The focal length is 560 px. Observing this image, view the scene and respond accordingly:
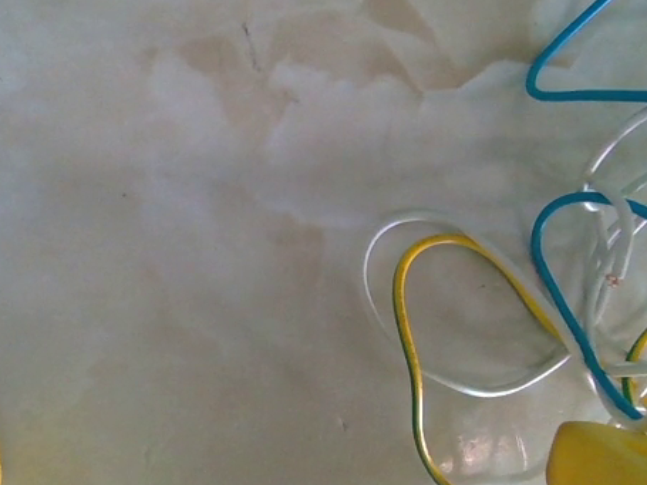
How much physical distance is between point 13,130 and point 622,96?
12.2 cm

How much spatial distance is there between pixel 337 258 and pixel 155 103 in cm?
4.4

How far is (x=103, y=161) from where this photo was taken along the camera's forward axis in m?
0.094

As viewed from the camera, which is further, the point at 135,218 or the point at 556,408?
the point at 556,408

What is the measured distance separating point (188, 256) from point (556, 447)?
0.071 m

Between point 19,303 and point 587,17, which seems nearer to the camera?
point 19,303

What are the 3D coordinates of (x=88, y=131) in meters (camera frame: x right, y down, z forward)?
(-0.041, -0.019, 0.093)

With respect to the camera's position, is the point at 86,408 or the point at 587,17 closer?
the point at 86,408

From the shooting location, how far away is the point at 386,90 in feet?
0.359

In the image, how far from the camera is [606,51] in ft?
0.408

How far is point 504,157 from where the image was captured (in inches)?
4.62

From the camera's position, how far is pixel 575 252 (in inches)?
4.84

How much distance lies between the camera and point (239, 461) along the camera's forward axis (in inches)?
4.02

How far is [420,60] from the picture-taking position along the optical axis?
11.1 centimetres

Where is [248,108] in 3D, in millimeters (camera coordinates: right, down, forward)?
(-14, -24, 101)

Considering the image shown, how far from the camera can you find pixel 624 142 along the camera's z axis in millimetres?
126

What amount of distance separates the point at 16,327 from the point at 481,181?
0.300ft

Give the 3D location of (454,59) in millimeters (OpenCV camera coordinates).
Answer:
(26, -36, 114)

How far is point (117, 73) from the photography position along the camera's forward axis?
0.309 feet

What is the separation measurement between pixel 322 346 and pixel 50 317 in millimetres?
49

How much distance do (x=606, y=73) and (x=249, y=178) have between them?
0.080m
